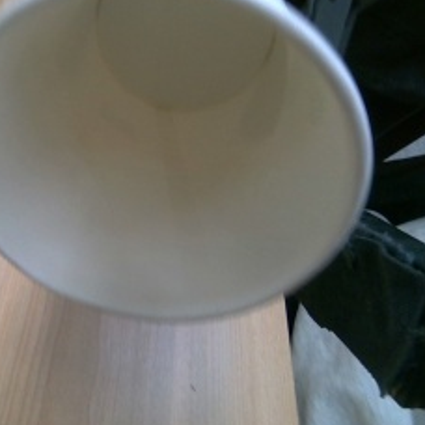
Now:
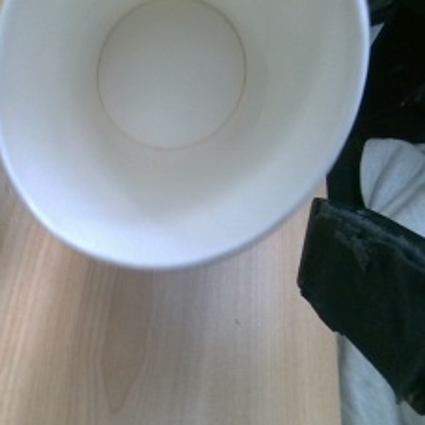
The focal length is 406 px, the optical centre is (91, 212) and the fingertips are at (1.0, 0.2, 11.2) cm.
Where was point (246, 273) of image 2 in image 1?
[202, 330]
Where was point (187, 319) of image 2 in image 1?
[137, 384]
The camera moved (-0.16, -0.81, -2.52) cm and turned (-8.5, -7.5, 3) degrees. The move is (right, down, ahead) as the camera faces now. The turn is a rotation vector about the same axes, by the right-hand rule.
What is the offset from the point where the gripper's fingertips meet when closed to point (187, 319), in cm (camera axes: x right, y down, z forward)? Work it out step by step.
Match in image 1: (137, 384)
Lens distortion: small
Without the rotation = (137, 384) rotated by (8.5, 7.5, -3) degrees = (196, 316)
Shift in x = 196 − 187 = 9 px, too small to triangulate
Depth by eye ≈ 22.4 cm
Right of the camera = (x − centre x) × depth / focal length = (187 − 91) × 22.4 / 406 = 5.3 cm
Down from the camera = (y − centre y) × depth / focal length = (319 − 212) × 22.4 / 406 = 5.9 cm
From the fingertips = (right, down, depth) − fingertips = (5.3, 5.9, 22.4) − (1.0, 0.2, 11.2) = (4.3, 5.7, 11.2) cm
Is that point where the fingertips would close? no
